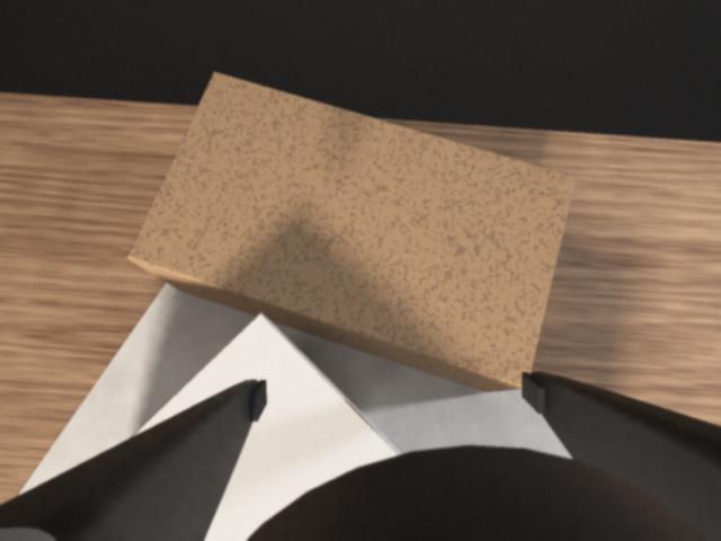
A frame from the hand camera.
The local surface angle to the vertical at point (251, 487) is 90°.
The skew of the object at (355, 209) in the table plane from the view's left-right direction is 18°.
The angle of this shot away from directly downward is 15°.
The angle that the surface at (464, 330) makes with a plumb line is 90°.
